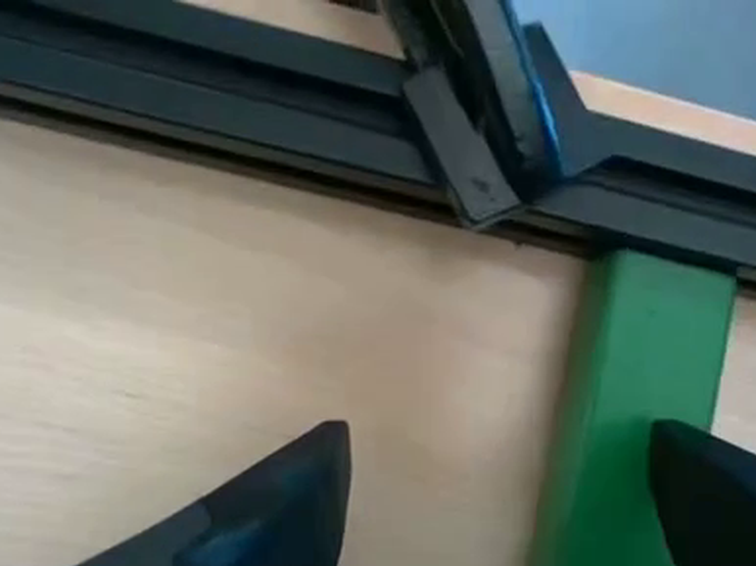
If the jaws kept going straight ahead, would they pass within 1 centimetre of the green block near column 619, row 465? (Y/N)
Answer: N
